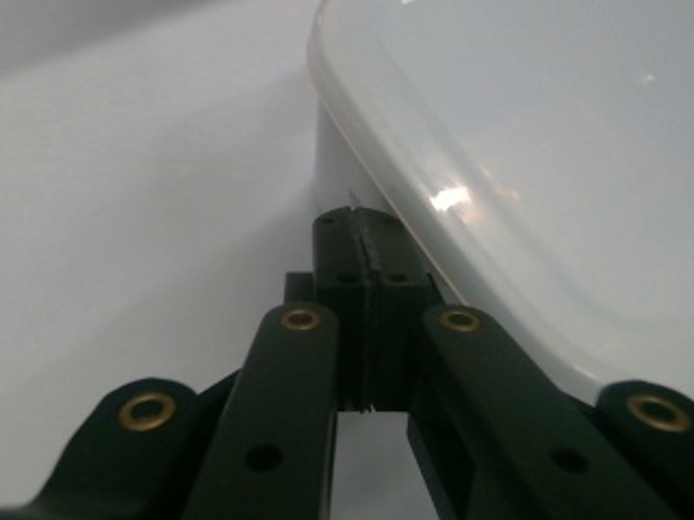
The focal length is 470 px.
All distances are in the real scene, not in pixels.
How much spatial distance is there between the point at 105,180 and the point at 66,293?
1.58 inches

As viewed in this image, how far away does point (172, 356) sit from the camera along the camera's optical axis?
0.128 m

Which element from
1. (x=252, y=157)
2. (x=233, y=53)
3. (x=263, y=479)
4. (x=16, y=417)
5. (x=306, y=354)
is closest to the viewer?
(x=263, y=479)

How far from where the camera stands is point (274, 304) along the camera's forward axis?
13.9 cm

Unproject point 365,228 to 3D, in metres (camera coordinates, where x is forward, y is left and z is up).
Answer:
(0.114, -0.004, 0.008)

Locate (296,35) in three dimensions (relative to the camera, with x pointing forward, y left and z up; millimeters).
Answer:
(189, 21, 91)

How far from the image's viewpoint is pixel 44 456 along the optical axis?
0.114 metres

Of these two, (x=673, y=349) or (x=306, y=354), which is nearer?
(x=306, y=354)

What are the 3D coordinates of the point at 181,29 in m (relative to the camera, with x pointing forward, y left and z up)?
(0.184, 0.067, 0.093)

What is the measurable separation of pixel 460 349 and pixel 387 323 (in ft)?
0.055

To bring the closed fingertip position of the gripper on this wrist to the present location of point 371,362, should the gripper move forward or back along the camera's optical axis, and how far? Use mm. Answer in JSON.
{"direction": "back", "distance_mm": 26}

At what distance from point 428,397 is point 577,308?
0.081 metres

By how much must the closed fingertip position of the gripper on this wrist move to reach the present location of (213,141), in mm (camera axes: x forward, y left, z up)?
(50, 50, 43)

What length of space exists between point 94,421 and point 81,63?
0.162m

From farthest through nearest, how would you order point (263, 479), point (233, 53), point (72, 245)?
1. point (233, 53)
2. point (72, 245)
3. point (263, 479)

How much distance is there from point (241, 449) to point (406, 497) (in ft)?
0.268

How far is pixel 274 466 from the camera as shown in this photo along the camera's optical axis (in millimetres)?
54

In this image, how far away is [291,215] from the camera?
0.153 meters

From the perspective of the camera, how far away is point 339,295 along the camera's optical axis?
0.086 metres

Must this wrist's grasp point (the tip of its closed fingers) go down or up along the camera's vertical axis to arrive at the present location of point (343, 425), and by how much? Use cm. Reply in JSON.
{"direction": "down", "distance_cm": 4.2}

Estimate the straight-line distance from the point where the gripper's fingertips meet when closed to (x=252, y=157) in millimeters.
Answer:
72

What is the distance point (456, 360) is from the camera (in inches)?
2.75

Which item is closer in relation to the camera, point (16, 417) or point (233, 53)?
point (16, 417)

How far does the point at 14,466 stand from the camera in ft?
0.368

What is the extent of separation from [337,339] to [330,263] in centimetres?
2.2

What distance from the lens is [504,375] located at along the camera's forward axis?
0.219 feet

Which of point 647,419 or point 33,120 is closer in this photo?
point 647,419
